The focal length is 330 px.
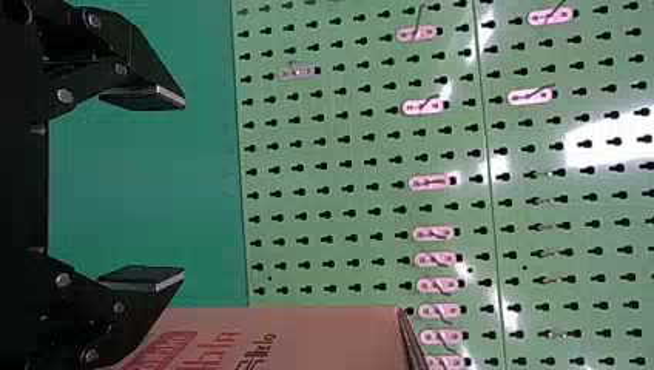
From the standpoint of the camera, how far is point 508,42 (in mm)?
645

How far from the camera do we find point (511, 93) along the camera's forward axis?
64.0 centimetres

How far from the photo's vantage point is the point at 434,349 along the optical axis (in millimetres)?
645

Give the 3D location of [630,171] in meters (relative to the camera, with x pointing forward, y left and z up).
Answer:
(0.606, -0.558, 0.028)

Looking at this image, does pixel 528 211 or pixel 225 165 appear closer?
pixel 528 211

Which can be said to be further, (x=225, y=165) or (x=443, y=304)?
(x=225, y=165)

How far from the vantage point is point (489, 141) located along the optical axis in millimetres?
643

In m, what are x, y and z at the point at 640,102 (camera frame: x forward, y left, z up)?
(0.607, -0.578, 0.156)

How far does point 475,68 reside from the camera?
65.2cm

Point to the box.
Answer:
(309, 339)

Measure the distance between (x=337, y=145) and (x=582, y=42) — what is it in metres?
0.50

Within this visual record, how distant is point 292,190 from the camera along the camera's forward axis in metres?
0.69

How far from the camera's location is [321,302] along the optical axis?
0.68 meters

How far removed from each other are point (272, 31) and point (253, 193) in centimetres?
35.3

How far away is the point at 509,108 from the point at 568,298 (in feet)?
1.22

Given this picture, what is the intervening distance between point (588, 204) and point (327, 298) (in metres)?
0.53

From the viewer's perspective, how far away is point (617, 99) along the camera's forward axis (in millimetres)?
613
